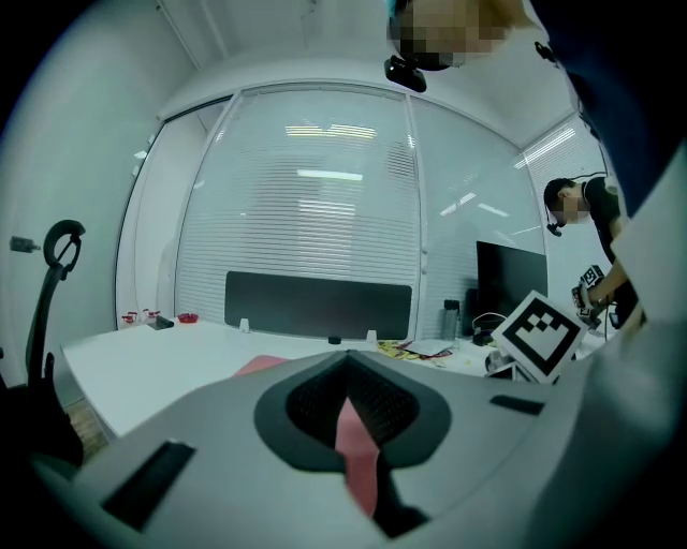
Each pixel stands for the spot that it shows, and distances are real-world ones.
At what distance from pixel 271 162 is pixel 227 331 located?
0.841 m

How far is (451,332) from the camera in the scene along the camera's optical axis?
624 mm

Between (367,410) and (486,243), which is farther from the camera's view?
(486,243)

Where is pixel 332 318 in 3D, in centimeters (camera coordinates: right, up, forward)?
(-4.4, -18.8, 63.6)

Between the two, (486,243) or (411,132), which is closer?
(486,243)

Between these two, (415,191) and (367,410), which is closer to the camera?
(367,410)

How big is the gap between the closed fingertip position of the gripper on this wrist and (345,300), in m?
0.536

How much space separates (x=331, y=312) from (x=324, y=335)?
0.099 metres

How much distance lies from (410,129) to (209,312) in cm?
153.4

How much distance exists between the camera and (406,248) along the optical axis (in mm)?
711

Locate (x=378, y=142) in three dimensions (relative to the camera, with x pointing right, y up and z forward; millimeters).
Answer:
(199, 740, 752)

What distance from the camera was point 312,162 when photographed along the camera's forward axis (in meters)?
0.716

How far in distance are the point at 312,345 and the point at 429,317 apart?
540 mm

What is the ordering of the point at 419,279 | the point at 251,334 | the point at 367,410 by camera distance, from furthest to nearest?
the point at 419,279, the point at 251,334, the point at 367,410

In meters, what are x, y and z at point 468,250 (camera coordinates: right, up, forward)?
(0.670, 0.120, 0.731)

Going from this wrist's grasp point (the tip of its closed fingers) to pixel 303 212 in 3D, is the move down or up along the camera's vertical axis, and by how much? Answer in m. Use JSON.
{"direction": "up", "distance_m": 0.326}

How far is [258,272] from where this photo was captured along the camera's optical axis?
0.660 m

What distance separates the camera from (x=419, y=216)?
72.5 centimetres

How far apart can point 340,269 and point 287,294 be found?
246mm

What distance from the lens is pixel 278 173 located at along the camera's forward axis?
0.700 m

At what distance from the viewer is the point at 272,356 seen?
443mm

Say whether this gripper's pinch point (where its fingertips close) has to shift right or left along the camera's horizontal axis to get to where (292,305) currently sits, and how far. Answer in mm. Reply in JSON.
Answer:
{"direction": "left", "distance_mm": 213}

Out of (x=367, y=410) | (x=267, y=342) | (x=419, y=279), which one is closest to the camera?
(x=367, y=410)

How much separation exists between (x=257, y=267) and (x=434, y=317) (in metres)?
0.847

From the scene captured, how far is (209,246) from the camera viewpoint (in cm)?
64.7

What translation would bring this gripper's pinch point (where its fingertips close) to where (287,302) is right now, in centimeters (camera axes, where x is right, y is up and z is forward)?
(-23.5, -7.0, 51.8)

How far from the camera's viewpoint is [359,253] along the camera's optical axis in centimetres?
69.6
